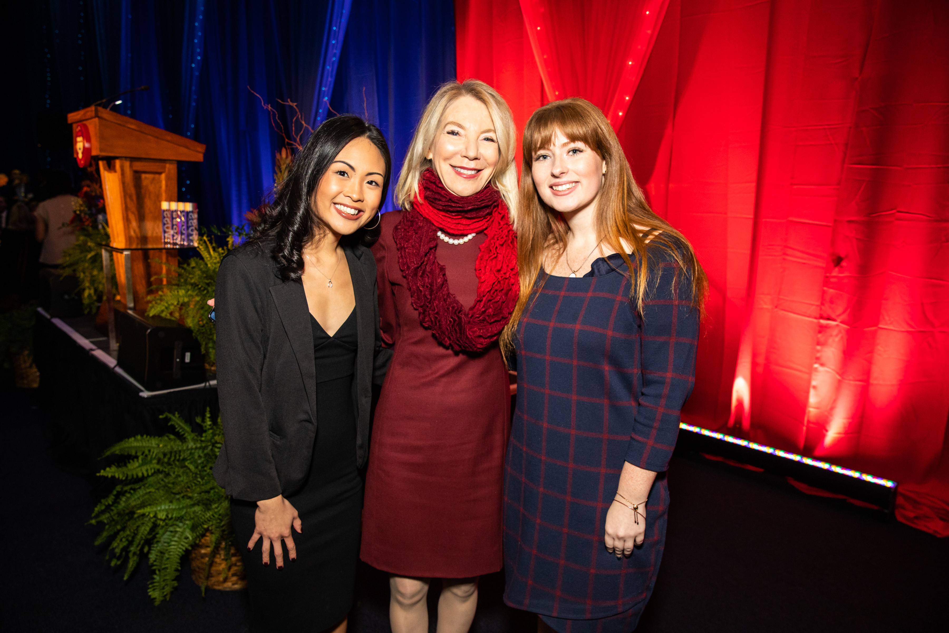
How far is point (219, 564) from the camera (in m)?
2.408
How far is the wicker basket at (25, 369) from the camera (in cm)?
505.1
